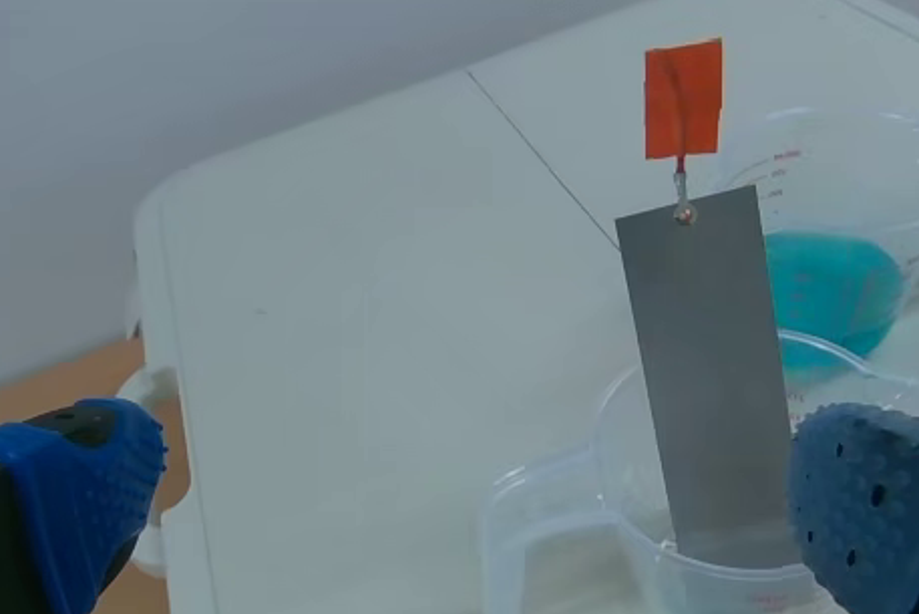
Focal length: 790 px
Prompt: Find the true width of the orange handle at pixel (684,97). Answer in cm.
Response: approximately 2.1 centimeters

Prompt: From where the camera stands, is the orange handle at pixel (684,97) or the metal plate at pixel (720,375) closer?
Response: the orange handle

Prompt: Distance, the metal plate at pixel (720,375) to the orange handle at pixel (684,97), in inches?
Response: approximately 3.5 inches

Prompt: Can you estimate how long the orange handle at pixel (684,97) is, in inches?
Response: approximately 1.2 inches

